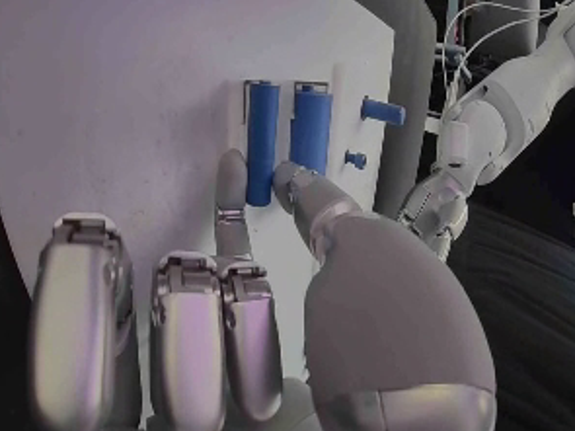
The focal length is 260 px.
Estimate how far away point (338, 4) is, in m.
0.191
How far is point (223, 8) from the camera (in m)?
0.116
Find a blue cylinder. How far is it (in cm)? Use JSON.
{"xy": [310, 108], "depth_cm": 15.1}
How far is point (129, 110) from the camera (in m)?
0.096
